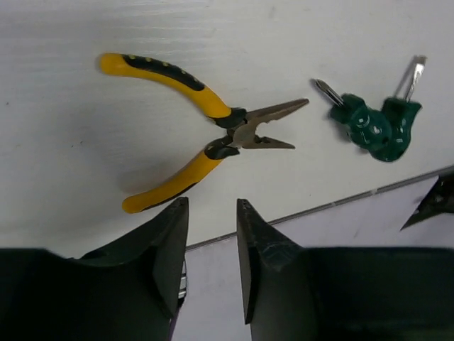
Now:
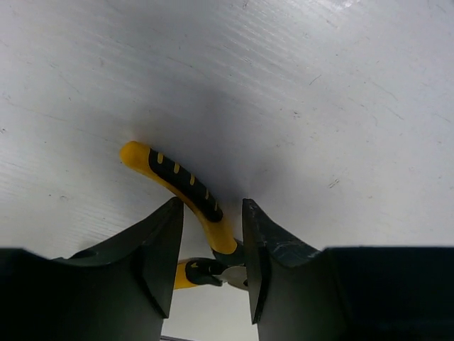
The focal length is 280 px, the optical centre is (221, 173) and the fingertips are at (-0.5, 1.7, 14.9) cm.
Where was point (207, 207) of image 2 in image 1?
[187, 79]
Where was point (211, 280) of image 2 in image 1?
[228, 150]
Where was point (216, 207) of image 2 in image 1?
[195, 79]
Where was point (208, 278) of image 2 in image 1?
[225, 150]
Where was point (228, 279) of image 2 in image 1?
[241, 144]
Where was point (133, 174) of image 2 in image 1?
[113, 78]
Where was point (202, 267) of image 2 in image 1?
[216, 144]
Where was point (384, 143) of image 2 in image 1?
out of view
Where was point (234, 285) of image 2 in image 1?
[247, 148]
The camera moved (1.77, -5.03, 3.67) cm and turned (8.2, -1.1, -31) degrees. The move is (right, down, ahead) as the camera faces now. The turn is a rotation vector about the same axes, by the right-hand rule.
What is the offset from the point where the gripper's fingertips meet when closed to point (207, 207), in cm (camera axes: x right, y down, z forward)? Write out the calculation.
Match in image 1: (187, 79)
Lens distortion: small
Without the rotation = (187, 79) rotated by (-8.2, 1.1, 31) degrees = (234, 118)
Parallax in y = 118 - 207 = -89 px
Pixels from centre = 118 - 173 = -55 px
Depth = (focal length * move down - pixels from centre * move ahead) / parallax = (280 * (-5.03) - (-55) * 3.67) / (-89) = (-1408.4 - (-201.85)) / (-89) = -1206.55 / (-89) = 13.6 cm
Right of the camera = (x - centre x) * depth / focal length = (207 - 221) * 13.6 / 280 = -0.7 cm
Down from the camera = (y - centre y) * depth / focal length = (207 - 173) * 13.6 / 280 = 1.7 cm
From the fingertips = (right, down, depth) - fingertips = (-0.7, 1.7, 13.6) - (-0.5, 1.7, 14.9) = (-0.2, 0.0, -1.3) cm
Would closing now pinch that exact spot? maybe
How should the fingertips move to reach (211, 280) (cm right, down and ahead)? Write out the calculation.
Match in image 1: (228, 150)
Lens distortion: small
Without the rotation = (228, 150) rotated by (-8.2, 1.1, 31) degrees = (233, 197)
Parallax in y = 197 - 280 = -83 px
Pixels from centre = 197 - 173 = 24 px
Depth = (focal length * move down - pixels from centre * move ahead) / parallax = (280 * (-5.03) - 24 * 3.67) / (-83) = (-1408.4 - 88.08) / (-83) = -1496.48 / (-83) = 18.0 cm
Right of the camera = (x - centre x) * depth / focal length = (211 - 221) * 18.0 / 280 = -0.6 cm
Down from the camera = (y - centre y) * depth / focal length = (280 - 173) * 18.0 / 280 = 6.9 cm
From the fingertips = (right, down, depth) - fingertips = (-0.6, 6.9, 18.0) - (-0.5, 1.7, 14.9) = (-0.1, 5.2, 3.1) cm
Would closing now pinch that exact spot? no
